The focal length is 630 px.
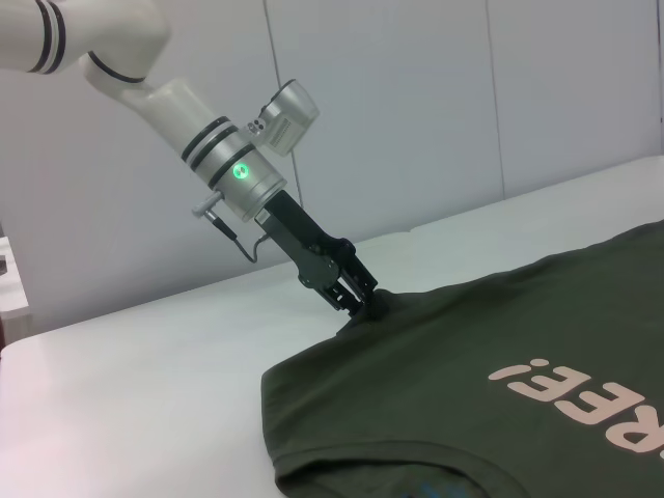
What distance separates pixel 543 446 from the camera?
1.249 ft

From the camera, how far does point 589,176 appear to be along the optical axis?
117.0 cm

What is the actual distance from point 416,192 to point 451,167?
7.9cm

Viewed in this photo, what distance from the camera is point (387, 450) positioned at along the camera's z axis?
0.396 meters

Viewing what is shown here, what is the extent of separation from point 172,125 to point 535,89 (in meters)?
0.750

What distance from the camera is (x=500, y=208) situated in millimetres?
1053

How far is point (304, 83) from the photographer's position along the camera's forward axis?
936 millimetres

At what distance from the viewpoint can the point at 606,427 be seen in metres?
0.388

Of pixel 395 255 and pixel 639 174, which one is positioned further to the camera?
pixel 639 174

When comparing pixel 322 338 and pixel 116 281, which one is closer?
pixel 322 338

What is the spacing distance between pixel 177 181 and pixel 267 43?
0.235 meters

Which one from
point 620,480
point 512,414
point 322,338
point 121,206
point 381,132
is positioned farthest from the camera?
point 381,132

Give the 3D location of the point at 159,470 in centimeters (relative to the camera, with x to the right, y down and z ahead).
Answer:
(-12.3, 15.1, 43.6)

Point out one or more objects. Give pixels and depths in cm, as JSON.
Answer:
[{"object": "pale wall", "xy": [436, 104], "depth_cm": 103.5}]

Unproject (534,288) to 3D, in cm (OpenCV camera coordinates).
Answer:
(19.9, 3.8, 63.9)

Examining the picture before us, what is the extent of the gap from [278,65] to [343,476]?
67.6 cm

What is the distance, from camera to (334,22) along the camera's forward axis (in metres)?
0.940

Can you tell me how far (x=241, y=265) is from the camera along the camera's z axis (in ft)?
3.068
